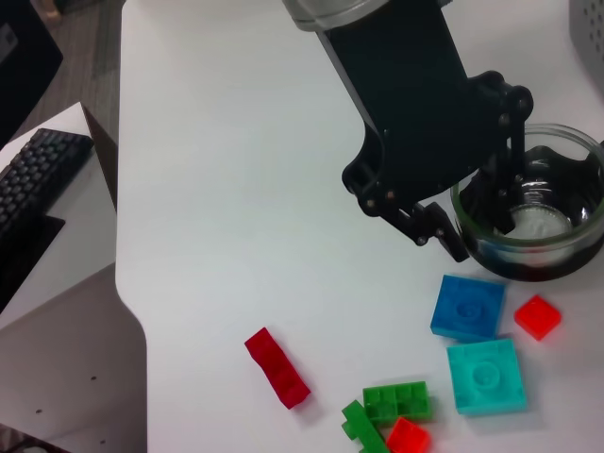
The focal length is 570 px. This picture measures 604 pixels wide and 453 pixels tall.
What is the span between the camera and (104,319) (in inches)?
29.96

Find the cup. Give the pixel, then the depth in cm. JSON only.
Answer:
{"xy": [534, 204], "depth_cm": 32.1}

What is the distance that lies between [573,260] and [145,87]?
1.318 feet

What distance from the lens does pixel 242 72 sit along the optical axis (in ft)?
1.609

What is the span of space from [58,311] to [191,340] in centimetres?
43.9

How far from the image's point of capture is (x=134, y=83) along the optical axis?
537 mm

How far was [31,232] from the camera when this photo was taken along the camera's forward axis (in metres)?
0.784

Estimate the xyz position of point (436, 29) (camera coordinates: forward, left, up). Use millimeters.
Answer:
(199, -44, 69)

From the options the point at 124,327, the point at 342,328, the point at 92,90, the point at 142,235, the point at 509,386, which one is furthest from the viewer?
the point at 92,90

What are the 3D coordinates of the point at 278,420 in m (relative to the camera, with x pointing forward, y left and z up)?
(0.306, 0.015, -0.101)

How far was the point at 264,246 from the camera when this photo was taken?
0.376 m

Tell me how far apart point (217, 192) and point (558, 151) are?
0.759ft

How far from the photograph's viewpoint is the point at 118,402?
0.887m

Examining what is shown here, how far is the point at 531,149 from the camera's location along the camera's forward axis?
0.987ft

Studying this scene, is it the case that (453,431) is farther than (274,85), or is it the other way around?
(274,85)

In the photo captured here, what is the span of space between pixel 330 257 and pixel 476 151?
141mm

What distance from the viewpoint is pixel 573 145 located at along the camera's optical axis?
11.28 inches

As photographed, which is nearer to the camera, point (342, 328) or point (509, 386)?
point (509, 386)
